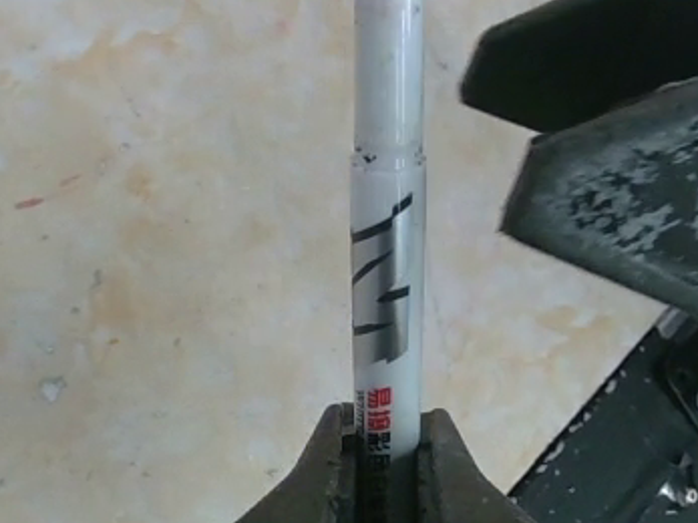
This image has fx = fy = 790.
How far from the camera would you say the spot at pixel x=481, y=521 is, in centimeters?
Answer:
I'd say 8.9 cm.
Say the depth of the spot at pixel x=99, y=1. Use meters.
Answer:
Estimated at 0.319 m.
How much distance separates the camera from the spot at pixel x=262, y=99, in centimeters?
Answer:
Estimated at 34.2 cm.
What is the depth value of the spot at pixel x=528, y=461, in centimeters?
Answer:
36.9 cm or so.
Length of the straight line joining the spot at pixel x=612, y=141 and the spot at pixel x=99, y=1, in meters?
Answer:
Around 0.279 m, point to point.
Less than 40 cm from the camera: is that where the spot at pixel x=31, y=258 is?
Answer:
yes
